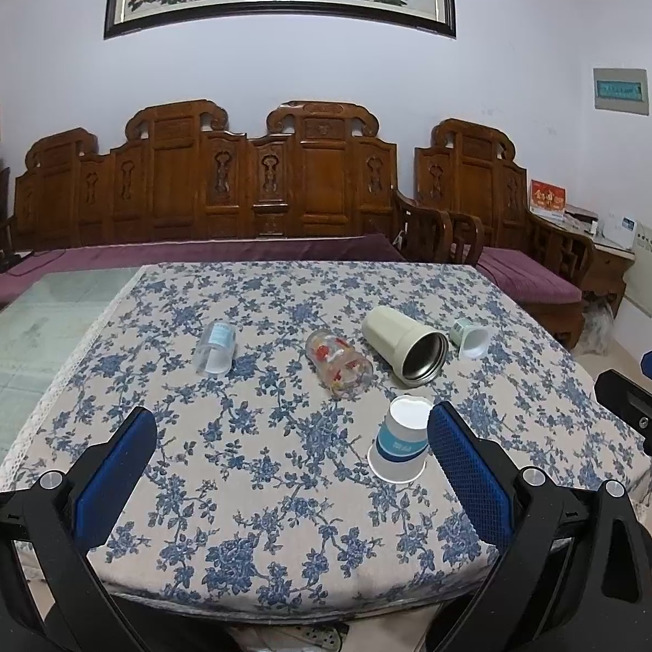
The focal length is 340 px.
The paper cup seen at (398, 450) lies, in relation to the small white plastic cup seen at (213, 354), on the right side of it in the image.
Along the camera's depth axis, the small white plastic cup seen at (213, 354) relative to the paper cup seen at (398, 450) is farther.
